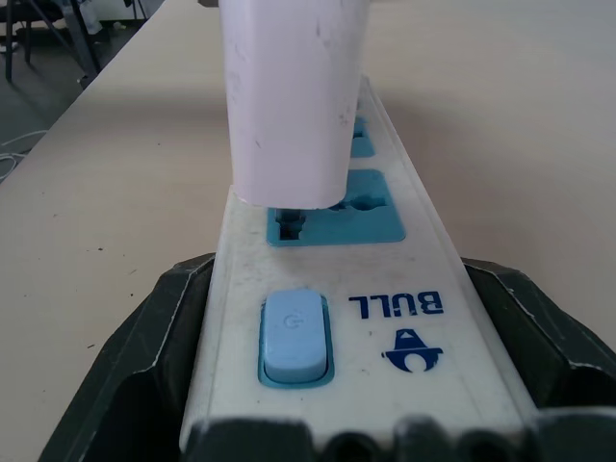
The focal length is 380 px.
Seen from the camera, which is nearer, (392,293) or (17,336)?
(392,293)

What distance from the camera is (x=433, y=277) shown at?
78mm

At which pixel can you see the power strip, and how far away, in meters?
(385, 289), 0.076 meters

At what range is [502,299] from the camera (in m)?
0.073

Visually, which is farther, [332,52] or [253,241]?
[253,241]

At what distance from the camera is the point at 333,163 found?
0.237 feet

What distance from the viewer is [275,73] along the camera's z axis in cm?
6.1

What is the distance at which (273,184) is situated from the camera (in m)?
0.074

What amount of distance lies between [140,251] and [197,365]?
0.092 metres

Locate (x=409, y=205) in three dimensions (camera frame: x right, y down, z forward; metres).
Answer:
(0.027, -0.006, 0.097)

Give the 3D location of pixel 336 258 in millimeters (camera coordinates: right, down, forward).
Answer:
(7, 6, 82)

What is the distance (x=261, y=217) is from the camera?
0.305 ft

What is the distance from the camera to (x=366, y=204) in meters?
0.100

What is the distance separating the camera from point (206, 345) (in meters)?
0.068

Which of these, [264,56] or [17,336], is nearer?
[264,56]

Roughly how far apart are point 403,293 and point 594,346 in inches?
1.24
